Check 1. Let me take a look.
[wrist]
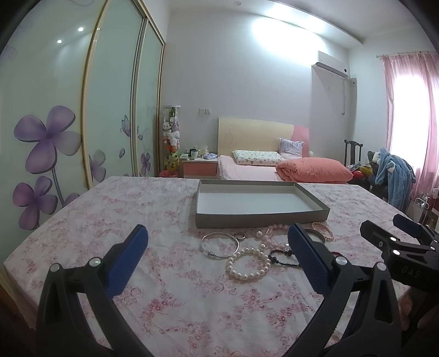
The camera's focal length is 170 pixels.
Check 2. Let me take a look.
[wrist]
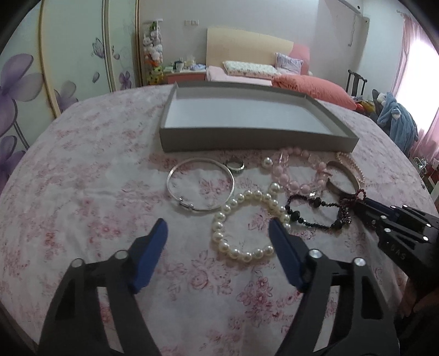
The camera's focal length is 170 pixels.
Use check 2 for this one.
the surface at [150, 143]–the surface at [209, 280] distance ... 18.2 centimeters
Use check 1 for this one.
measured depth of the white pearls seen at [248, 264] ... 24.4 centimeters
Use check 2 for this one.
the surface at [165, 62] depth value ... 173.4 centimeters
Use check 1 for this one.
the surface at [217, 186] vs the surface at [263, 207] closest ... The surface at [263, 207]
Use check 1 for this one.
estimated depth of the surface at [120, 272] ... 6.4 centimeters
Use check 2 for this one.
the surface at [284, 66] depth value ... 175.8 centimeters
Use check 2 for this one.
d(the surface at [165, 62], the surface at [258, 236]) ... 235.7 centimeters
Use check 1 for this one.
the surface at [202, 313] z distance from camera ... 15.4 centimeters
